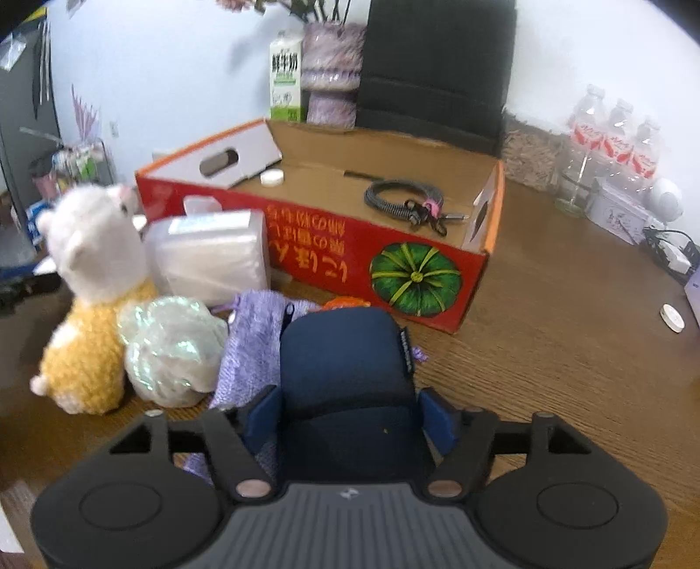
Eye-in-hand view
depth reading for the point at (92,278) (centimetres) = 13
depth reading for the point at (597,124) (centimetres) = 36
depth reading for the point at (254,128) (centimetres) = 38
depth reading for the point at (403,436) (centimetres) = 11
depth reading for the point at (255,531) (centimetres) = 4
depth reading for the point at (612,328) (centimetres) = 24
